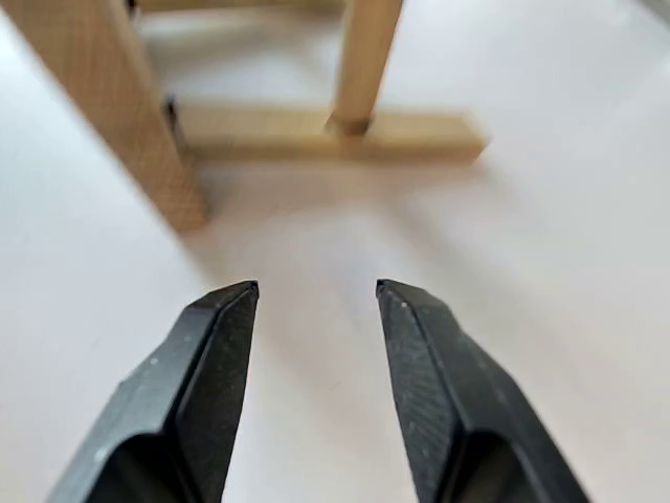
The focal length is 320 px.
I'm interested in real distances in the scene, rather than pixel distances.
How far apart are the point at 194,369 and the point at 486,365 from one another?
5.5 centimetres

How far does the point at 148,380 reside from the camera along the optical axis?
0.190 feet

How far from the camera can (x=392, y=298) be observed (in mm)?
84

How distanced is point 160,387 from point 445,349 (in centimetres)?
5.3

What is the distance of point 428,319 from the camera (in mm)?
69

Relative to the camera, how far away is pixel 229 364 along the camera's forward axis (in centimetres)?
7.3

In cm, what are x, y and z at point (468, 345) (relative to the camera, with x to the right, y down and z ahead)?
(2.7, 1.5, 6.3)

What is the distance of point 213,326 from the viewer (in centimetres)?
6.8

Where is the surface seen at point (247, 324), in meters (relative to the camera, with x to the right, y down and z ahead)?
(-0.023, 0.015, 0.088)

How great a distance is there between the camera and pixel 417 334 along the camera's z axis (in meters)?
0.067

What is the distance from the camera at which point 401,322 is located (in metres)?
0.076

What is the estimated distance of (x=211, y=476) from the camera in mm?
64

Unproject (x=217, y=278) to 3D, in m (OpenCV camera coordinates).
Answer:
(-0.052, 0.004, 0.147)

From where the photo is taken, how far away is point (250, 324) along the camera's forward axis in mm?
92
